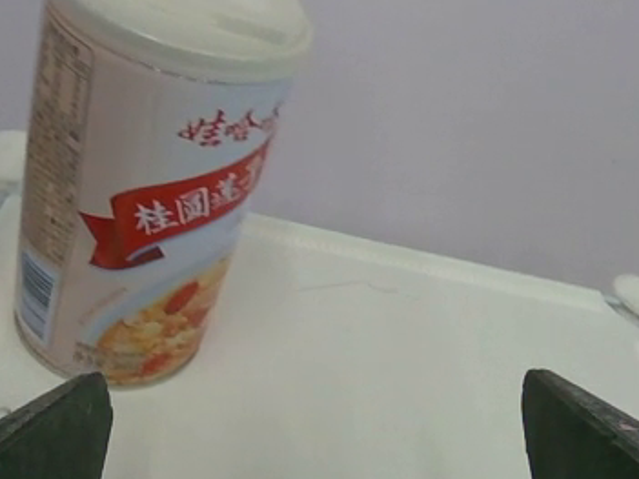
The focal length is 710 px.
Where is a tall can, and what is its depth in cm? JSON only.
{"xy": [170, 51], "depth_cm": 15.8}
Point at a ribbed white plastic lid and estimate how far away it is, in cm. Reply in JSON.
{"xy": [164, 4], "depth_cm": 16.7}
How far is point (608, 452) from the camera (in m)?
0.103
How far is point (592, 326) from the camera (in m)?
0.332
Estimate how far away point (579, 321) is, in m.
0.332
